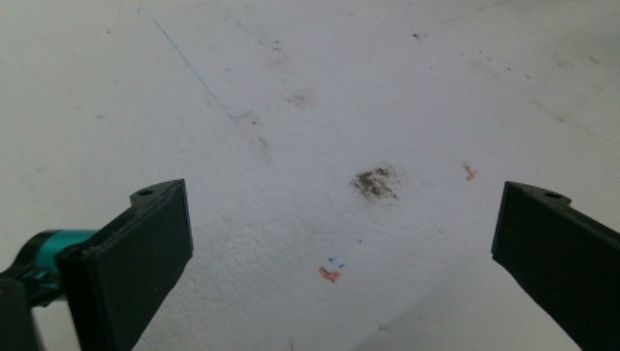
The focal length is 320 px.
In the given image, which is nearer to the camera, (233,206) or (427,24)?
(233,206)

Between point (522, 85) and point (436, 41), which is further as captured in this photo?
point (436, 41)

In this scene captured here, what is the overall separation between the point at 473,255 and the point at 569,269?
0.264ft

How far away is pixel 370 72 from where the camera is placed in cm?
22.5

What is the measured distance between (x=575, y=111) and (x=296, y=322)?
23.4 cm

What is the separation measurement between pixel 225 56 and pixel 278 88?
50 mm

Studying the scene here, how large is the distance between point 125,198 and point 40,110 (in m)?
0.086

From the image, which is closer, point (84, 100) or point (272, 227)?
point (272, 227)

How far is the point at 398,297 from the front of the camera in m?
0.133

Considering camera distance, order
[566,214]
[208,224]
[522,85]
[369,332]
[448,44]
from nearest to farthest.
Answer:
1. [566,214]
2. [369,332]
3. [208,224]
4. [522,85]
5. [448,44]

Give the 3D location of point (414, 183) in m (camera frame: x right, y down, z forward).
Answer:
(0.055, 0.004, 0.169)

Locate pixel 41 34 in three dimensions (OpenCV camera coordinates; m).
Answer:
(-0.187, -0.099, 0.220)

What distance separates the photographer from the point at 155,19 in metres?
0.243

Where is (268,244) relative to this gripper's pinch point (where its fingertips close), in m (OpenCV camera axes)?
(-0.028, 0.024, 0.028)

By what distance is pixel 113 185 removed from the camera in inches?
6.06

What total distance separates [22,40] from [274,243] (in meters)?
0.229

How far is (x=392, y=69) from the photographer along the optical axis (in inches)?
9.02

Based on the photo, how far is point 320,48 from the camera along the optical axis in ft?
0.779

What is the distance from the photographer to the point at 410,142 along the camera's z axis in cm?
18.6

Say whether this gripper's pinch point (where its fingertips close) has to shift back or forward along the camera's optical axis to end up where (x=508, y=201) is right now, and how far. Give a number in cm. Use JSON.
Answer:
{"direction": "back", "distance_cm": 2.5}

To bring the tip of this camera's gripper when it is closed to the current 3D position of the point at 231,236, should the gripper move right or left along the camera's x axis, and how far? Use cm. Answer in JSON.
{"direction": "left", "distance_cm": 4.5}

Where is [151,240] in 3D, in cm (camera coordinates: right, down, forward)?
(-3.7, 1.5, 7.3)

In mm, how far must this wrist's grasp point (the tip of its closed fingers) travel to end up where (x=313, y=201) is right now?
45

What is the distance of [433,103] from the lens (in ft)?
0.690

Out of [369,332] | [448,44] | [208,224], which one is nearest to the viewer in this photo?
[369,332]

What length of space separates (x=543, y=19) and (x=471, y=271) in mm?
290

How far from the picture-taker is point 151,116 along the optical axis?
0.598ft
